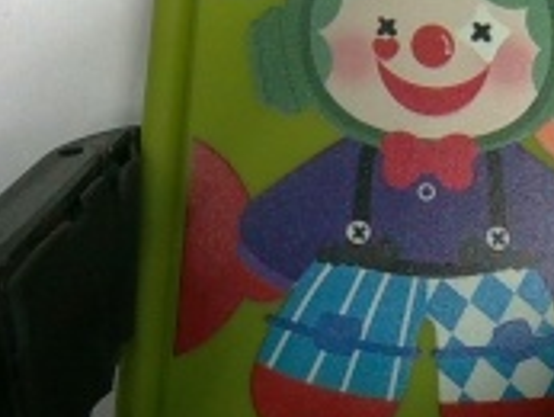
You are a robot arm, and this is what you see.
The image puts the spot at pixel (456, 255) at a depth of 8.2 centimeters.
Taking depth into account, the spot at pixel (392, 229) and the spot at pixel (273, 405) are 2.5 centimeters apart.
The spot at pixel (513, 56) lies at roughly 8.3 centimeters from the camera.
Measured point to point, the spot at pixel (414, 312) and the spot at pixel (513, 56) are 3.4 centimeters apart.
